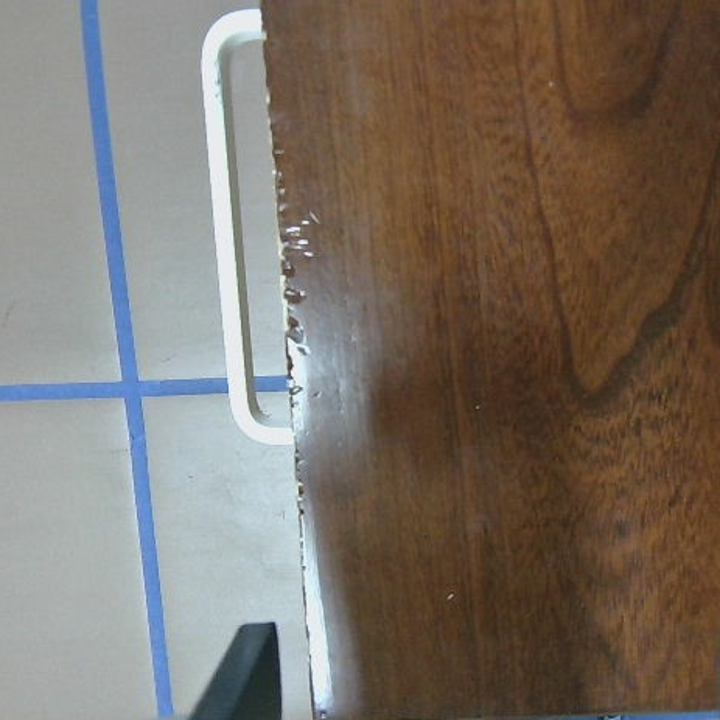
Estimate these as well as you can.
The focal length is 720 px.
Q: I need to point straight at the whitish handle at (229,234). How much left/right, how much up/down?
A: Left by 0.094 m and up by 0.098 m.
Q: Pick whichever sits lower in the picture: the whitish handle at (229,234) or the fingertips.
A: The fingertips.
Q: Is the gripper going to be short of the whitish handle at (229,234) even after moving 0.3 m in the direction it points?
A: No.
